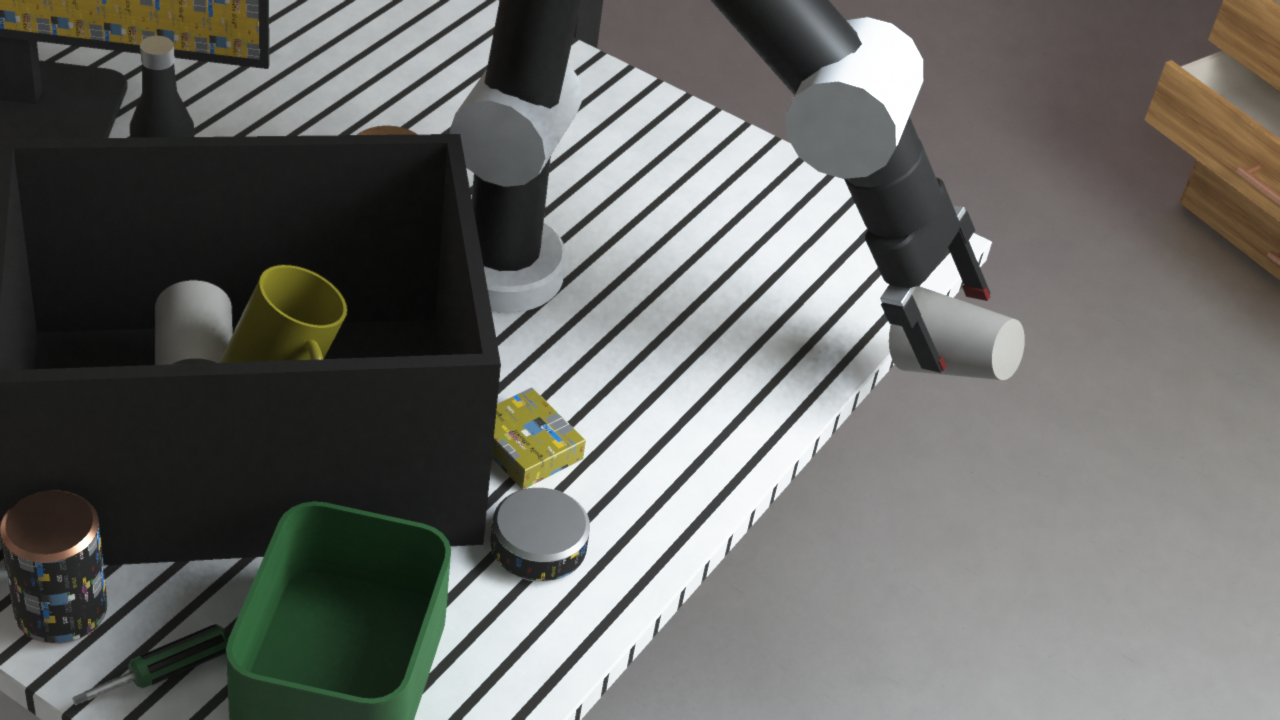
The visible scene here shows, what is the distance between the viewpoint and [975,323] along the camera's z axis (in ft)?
5.895

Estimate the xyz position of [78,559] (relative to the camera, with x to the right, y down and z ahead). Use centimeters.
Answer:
(-43.7, 15.5, 151.8)

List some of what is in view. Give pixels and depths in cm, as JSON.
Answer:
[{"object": "bin", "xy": [339, 618], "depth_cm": 162.6}, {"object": "can", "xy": [54, 566], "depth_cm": 150.8}]

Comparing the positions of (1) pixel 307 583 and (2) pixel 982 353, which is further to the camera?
(2) pixel 982 353

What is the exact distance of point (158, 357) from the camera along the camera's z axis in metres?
1.706

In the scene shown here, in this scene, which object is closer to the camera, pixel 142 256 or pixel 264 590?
pixel 264 590

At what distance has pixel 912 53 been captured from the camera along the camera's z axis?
64.20 inches

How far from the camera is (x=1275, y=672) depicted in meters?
2.512

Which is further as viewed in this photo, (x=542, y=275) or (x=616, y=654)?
(x=542, y=275)

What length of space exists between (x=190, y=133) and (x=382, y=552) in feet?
1.587

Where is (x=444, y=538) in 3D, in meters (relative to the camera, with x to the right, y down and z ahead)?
(-0.160, 0.146, 1.592)

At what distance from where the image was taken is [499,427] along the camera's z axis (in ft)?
5.821

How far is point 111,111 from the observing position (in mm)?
2064

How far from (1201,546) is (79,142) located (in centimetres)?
164.2

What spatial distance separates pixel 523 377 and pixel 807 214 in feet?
1.348

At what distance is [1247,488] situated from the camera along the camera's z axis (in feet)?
9.025

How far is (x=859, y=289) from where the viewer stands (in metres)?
2.016

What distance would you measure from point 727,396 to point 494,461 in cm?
24.5
